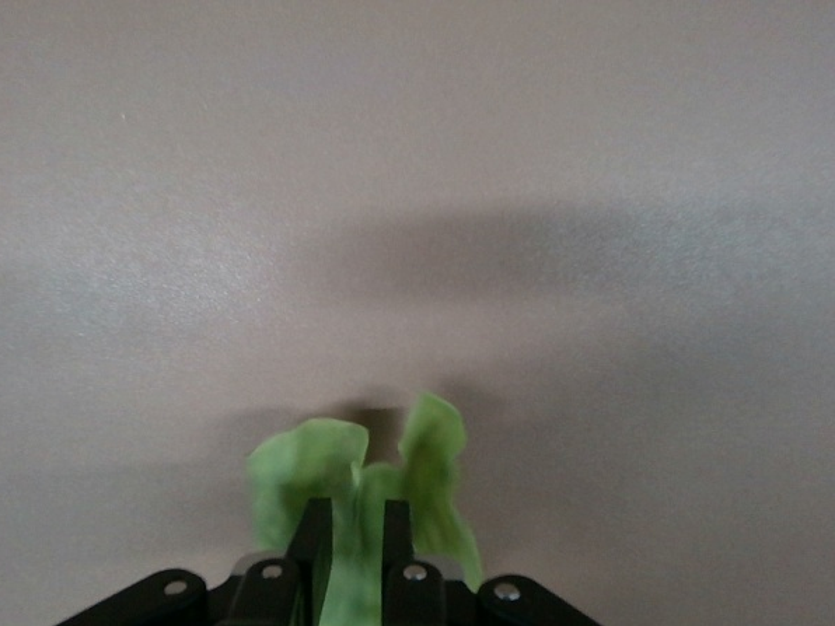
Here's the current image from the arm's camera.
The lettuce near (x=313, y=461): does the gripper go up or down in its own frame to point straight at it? Up
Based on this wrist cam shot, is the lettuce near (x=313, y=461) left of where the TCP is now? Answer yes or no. Yes
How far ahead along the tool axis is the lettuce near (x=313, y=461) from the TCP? 0.008 m
